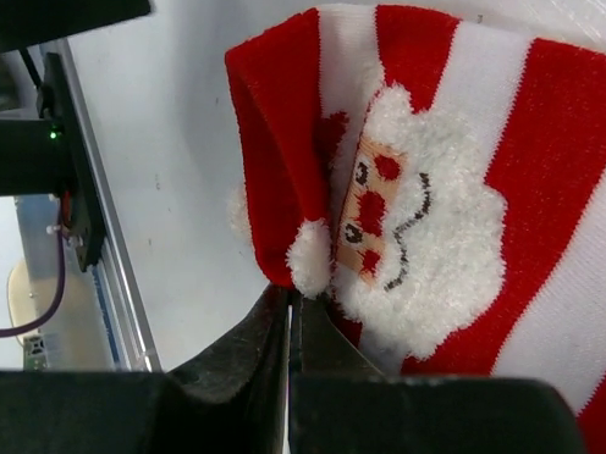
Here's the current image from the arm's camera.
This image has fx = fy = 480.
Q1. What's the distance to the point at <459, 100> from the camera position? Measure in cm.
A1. 8.7

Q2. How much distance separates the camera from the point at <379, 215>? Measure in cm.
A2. 10.6

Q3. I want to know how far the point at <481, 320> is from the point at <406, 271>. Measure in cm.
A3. 1.9

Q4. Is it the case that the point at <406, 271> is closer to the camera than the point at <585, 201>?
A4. no

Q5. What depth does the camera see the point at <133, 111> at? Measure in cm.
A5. 27.8

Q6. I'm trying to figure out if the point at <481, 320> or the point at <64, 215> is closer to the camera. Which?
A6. point at <481, 320>

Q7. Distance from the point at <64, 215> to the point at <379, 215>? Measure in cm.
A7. 39.0

